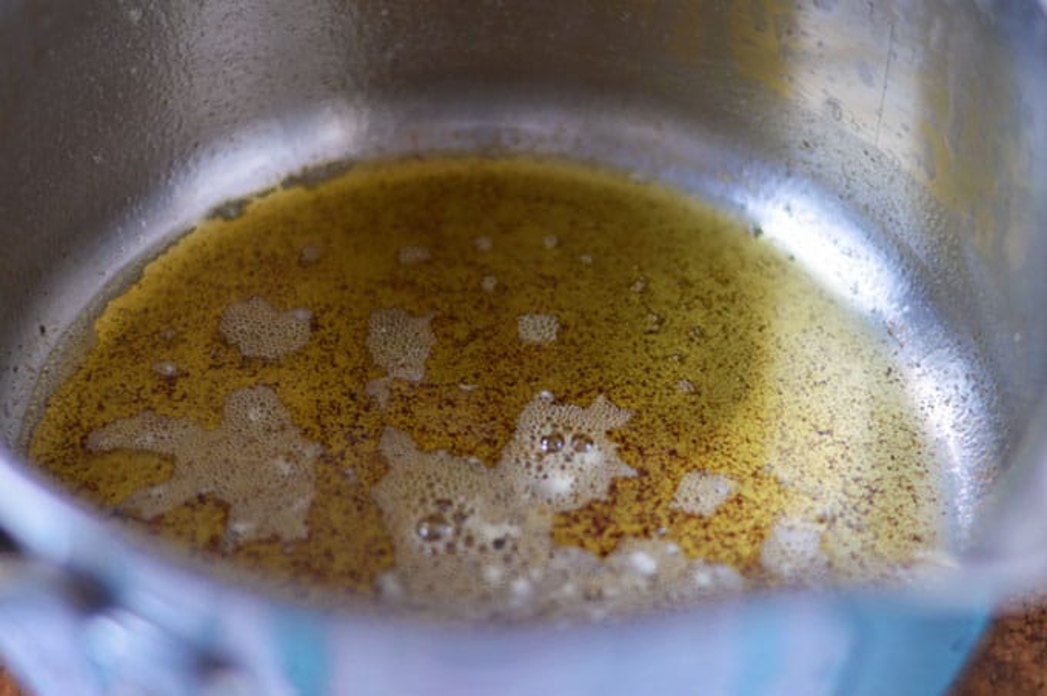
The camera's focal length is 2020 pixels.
Q1. how far between the melted butter near <481, 368> and the spot at pixel <588, 310>
A rough figure will do. Don't use digits.
A1. Two centimetres

Q2. What's the as-the-crow-flies distance from the spot at pixel <555, 587> to the spot at pixel <190, 579>? A rough figure will do. Don't use digits.
A2. Eight centimetres

Q3. From the camera, how far is the melted butter near <481, 368>? A rough figure will do. Don't use digits.
A3. Thirty-three centimetres

Q4. How far away from the viewer does the spot at pixel <555, 587> sit? A rough figure will do. Don't use digits.
A4. Thirty centimetres

Q5. Does the spot at pixel <619, 210> sit beyond the 80 centimetres mark from the camera?
A5. Nope

Q6. Need depth of the spot at pixel <190, 579> from the camera. A rough figure will do. Don't use digits.
A6. Twenty-four centimetres

Q7. Determine whether the spot at pixel <588, 310> is positioned at a distance of less than 20 centimetres from the camera.
A7. Nope

